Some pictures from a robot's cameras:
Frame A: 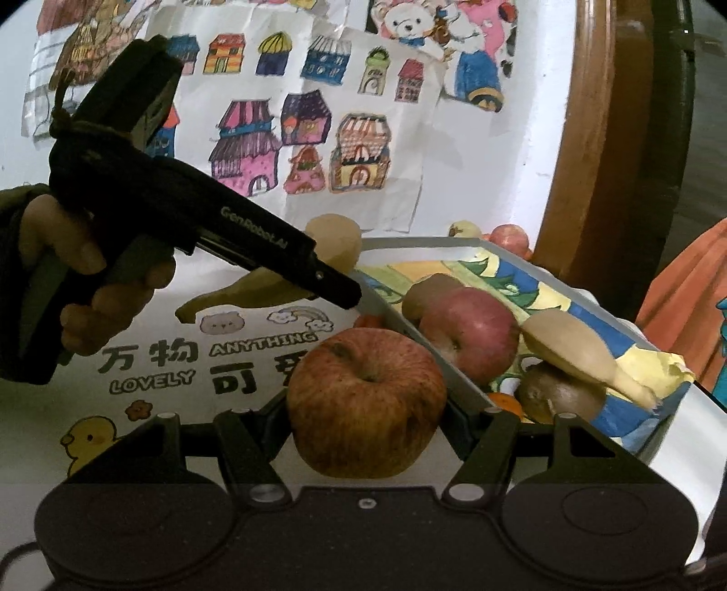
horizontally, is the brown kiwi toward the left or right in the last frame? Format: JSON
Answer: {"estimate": "right"}
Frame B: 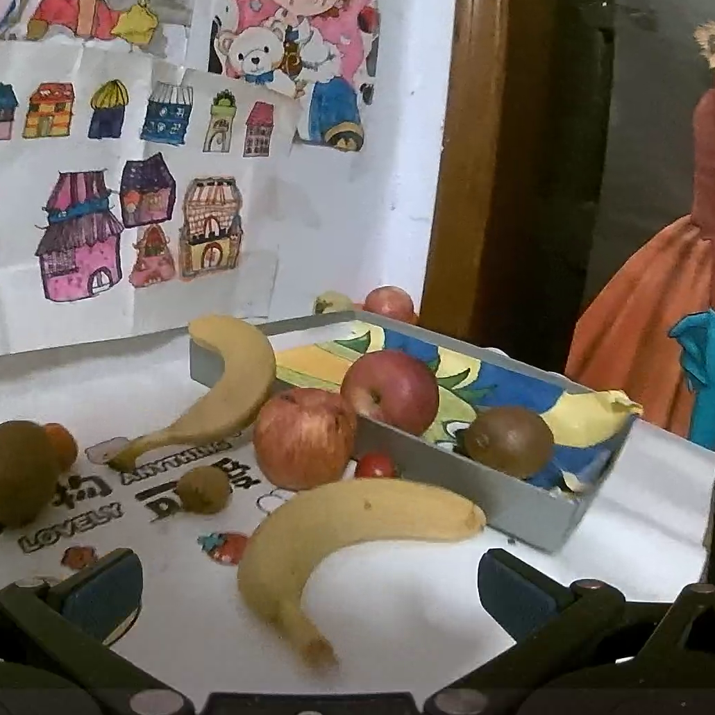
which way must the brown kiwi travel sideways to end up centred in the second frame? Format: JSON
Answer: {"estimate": "right"}
